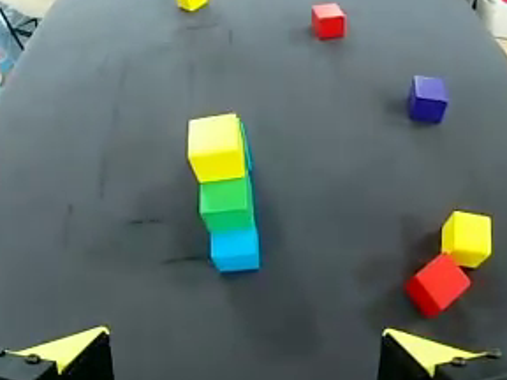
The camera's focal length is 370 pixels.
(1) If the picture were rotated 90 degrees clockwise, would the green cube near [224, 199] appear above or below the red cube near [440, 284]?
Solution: above
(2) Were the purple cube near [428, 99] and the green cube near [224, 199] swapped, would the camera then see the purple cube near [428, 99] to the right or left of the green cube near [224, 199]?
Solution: left
